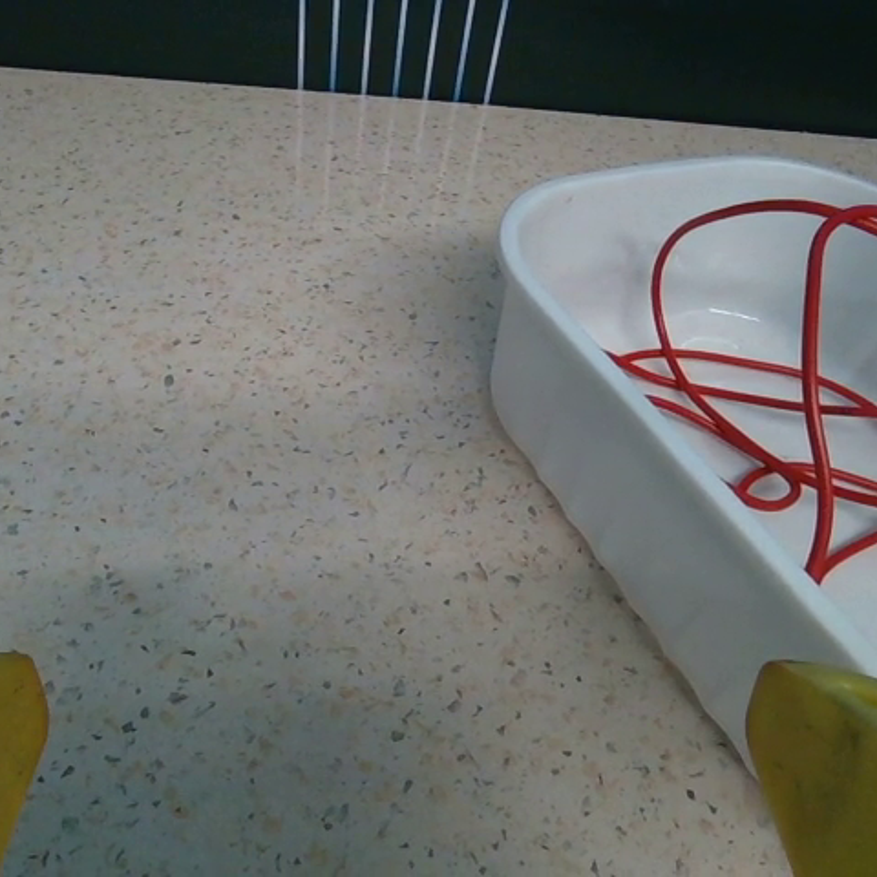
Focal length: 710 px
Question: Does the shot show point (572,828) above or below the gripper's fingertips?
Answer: below

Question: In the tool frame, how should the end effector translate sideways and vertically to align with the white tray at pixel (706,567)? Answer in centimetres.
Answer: right by 6.6 cm, down by 2.0 cm

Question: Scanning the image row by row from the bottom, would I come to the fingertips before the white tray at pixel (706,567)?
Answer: yes

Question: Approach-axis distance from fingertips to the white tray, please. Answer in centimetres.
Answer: 5.5 cm

